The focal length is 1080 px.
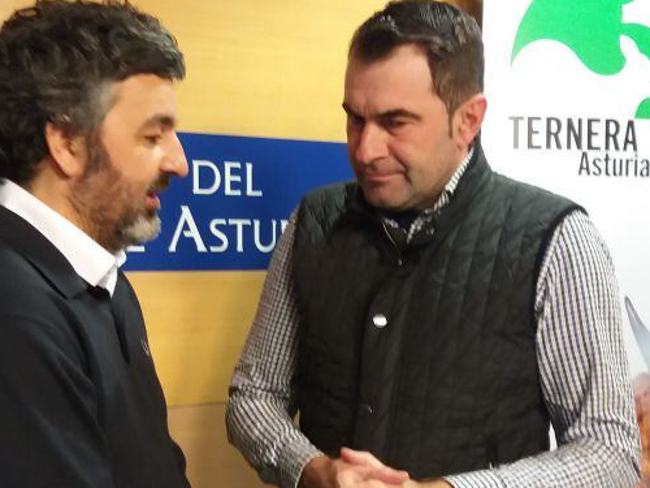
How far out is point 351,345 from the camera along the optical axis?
5.55 ft

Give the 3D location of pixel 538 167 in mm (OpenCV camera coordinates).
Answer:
(467, -165, 2389)

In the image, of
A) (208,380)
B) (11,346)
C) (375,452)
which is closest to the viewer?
(11,346)

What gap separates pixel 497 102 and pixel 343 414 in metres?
0.94

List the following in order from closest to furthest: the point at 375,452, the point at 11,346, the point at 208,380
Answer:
the point at 11,346, the point at 375,452, the point at 208,380

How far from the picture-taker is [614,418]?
5.37ft

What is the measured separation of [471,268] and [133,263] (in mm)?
841

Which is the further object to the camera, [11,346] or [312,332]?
[312,332]

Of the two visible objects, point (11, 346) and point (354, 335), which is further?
point (354, 335)

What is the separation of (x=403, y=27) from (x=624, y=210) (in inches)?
39.5

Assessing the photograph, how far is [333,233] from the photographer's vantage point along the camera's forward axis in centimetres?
178

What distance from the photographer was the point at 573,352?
1.64m

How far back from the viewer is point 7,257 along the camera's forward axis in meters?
1.41

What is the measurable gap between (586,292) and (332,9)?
1.13m

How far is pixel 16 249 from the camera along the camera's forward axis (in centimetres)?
144

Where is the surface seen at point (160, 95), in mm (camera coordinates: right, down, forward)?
(-241, -215, 1607)

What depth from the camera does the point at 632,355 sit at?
249cm

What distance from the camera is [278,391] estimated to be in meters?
1.84

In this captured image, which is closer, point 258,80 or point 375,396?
point 375,396

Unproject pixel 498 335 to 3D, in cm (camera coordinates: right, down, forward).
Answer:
(26, 14, 164)

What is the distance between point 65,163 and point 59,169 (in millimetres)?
15

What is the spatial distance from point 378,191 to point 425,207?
0.08 meters

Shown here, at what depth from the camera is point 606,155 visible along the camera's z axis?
2.45 meters
